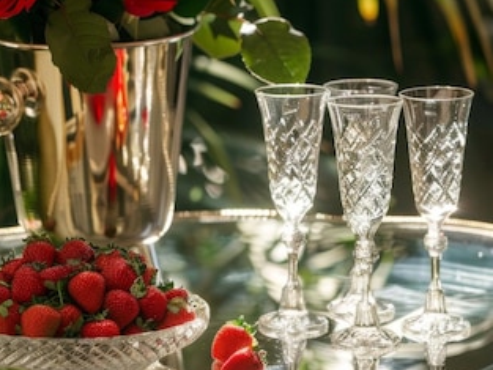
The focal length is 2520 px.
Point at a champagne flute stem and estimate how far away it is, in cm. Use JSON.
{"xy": [435, 270], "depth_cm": 213.6}
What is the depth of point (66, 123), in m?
2.190
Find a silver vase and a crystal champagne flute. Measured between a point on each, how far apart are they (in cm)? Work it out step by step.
Silver vase: pixel (88, 139), depth ≈ 218.6 cm
Crystal champagne flute: pixel (435, 189), depth ≈ 210.9 cm
Gap across the image ≈ 29.6 cm
Depth gap = 218.6 − 210.9 = 7.7 cm
Total distance = √(gap across the image² + depth gap²) = √(29.6² + 7.7²) = 30.6 cm
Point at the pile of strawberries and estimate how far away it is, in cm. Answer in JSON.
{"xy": [71, 293], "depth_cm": 197.2}
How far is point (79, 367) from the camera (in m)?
1.959
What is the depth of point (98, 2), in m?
2.148
